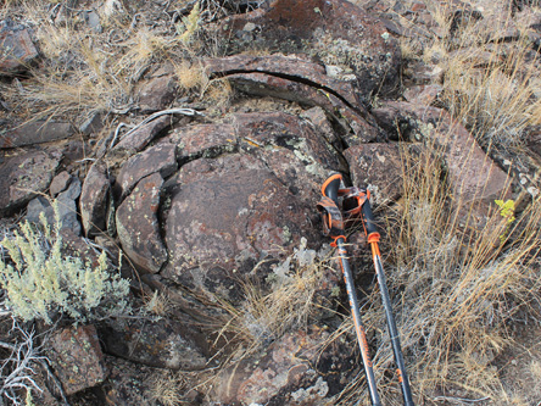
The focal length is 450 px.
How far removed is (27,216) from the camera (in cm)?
283

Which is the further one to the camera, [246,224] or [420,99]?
[420,99]

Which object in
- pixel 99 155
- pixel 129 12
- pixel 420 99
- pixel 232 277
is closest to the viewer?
pixel 232 277

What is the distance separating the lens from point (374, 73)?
3.72 metres

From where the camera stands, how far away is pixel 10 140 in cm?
322

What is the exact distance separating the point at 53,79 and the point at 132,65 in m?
0.69

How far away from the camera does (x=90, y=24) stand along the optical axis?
4330mm

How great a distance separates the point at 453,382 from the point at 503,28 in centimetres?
375

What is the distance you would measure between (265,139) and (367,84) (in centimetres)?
133

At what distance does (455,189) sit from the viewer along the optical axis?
9.60 feet

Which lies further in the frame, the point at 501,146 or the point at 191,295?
the point at 501,146

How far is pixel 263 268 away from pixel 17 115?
246 cm

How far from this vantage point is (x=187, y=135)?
2.87 m

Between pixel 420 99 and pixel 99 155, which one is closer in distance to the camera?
pixel 99 155

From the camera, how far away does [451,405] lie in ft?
7.86

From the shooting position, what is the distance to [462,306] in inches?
96.8

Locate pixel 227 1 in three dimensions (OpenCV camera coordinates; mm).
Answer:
(-417, -1927, 4236)

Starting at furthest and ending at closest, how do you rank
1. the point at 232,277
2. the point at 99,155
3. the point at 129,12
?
the point at 129,12, the point at 99,155, the point at 232,277

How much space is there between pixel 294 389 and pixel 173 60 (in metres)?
2.70

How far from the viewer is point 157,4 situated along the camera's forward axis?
14.4ft

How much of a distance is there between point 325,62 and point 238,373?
2529 millimetres

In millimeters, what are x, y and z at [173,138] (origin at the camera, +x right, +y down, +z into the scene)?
(-636, -424, 2899)

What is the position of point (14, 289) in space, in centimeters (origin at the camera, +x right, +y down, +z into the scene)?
(-125, 42, 214)
